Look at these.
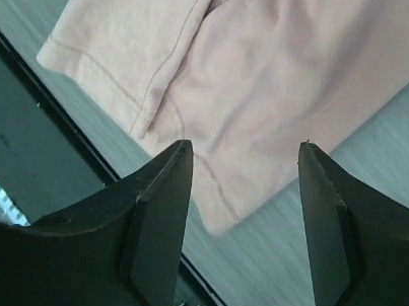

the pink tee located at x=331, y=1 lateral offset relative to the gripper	right: 0.049 m
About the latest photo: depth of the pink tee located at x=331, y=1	0.232 m
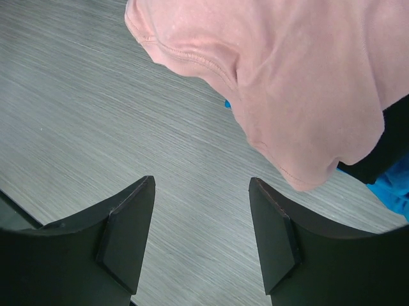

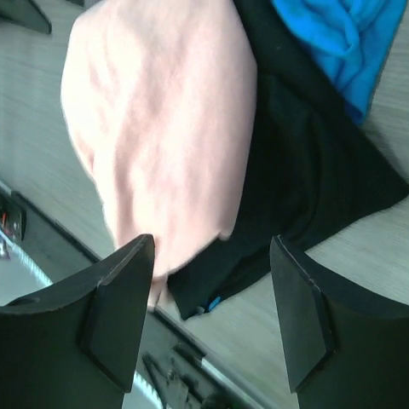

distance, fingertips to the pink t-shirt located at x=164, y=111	0.134 m
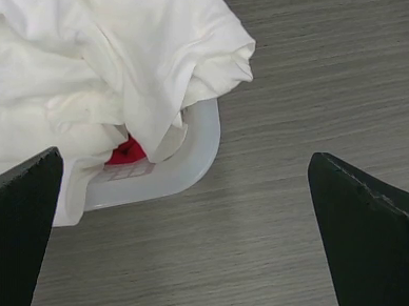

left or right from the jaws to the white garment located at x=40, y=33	left
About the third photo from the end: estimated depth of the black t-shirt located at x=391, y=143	0.166 m
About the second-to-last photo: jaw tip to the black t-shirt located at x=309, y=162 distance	0.090 m
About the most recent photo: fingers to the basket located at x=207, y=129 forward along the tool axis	0.061 m
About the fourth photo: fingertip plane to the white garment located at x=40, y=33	0.084 m
